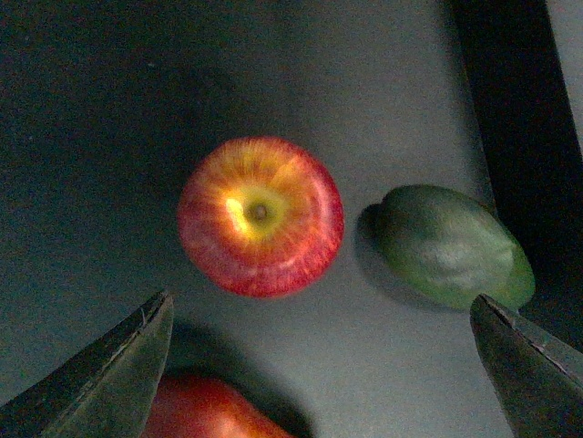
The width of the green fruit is 0.056 m.
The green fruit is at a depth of 0.179 m.
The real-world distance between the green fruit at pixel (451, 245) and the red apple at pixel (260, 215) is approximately 0.096 m.
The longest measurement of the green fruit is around 0.091 m.
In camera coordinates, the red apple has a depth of 0.157 m.
